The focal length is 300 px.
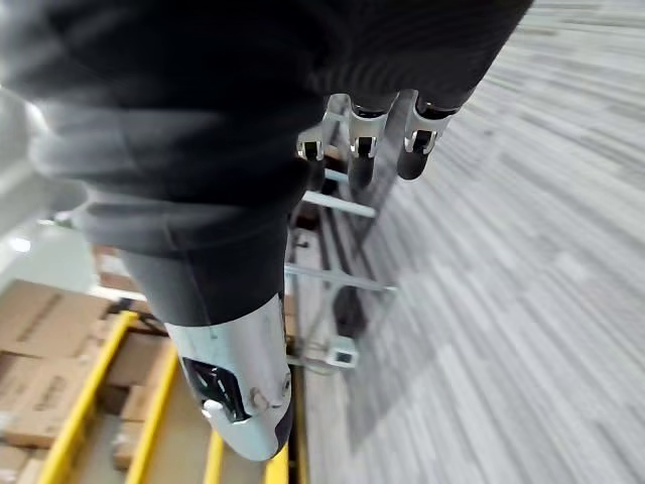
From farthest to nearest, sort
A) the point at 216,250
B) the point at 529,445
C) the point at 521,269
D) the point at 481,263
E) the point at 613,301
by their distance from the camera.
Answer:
1. the point at 481,263
2. the point at 521,269
3. the point at 529,445
4. the point at 613,301
5. the point at 216,250

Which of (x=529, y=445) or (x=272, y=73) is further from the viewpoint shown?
(x=529, y=445)

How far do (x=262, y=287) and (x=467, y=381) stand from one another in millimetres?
1074

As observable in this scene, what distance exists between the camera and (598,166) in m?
0.69

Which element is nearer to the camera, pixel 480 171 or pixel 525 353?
pixel 525 353

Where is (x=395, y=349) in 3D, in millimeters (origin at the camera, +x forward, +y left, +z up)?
(1368, -364, -435)

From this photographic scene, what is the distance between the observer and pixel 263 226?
61 millimetres

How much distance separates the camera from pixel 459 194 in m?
1.12

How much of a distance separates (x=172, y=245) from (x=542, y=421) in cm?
94.4

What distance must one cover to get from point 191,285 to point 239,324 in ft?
0.15

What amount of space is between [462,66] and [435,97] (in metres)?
0.01

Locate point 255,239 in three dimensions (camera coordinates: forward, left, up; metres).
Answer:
(0.063, 0.012, 0.003)

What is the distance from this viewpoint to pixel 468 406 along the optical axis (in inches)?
36.46

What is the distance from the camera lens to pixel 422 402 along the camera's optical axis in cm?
113.5

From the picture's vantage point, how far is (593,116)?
71.8 cm

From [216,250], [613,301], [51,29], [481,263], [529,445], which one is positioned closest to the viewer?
[51,29]

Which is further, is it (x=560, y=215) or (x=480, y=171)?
(x=480, y=171)

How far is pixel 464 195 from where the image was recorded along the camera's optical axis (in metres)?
1.10

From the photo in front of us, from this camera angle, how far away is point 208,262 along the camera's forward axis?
2.48 inches

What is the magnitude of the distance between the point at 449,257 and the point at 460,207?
0.19 m

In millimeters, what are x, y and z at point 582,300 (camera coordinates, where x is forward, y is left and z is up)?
(674, -595, -108)

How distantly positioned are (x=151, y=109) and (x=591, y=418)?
89.4 centimetres

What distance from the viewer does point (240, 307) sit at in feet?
0.25
